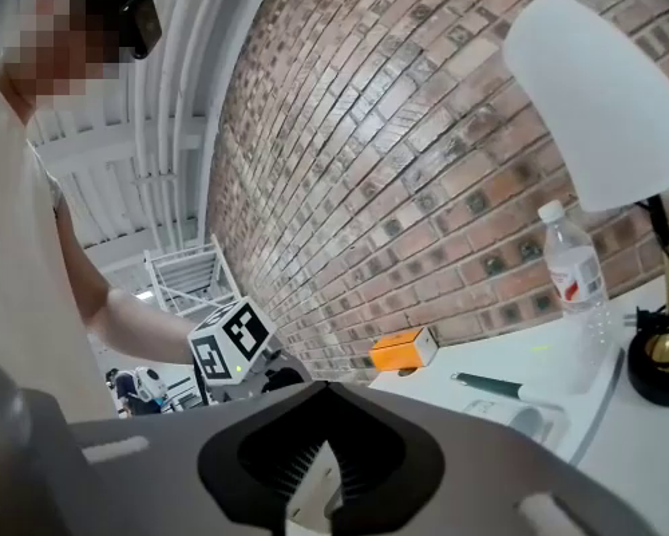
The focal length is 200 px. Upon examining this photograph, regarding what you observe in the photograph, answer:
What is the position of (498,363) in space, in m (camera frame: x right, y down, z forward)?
(0.318, 0.178, 0.300)

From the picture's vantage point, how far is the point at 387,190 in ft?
1.65

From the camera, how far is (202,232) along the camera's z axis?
7.192 ft

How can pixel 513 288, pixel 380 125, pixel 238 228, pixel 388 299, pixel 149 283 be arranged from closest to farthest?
pixel 513 288, pixel 380 125, pixel 388 299, pixel 238 228, pixel 149 283

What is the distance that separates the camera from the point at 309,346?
1.04 m

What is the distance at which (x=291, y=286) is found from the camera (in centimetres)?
98.8

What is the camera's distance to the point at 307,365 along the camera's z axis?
1.14 metres

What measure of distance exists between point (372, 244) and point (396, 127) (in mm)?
313

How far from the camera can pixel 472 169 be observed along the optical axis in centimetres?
34.8

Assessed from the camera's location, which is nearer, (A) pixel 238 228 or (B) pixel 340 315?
(B) pixel 340 315

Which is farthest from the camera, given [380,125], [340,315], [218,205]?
[218,205]

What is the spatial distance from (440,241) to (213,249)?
71.84 inches

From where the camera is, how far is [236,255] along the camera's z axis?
1493 millimetres

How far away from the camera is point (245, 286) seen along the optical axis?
5.057 feet

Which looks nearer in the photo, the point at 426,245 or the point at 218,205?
the point at 426,245

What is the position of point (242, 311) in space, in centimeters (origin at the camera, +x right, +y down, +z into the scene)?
(-11.2, 5.2, 22.9)

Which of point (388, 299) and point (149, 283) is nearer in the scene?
point (388, 299)

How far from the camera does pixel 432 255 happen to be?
0.46m

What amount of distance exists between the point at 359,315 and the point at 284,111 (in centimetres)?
83.1

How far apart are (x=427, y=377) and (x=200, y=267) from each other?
1.95 meters

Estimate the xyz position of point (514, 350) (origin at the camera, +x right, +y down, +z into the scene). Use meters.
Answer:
(0.360, 0.156, 0.302)

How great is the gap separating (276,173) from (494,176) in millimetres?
784

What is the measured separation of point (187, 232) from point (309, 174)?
2.79 m
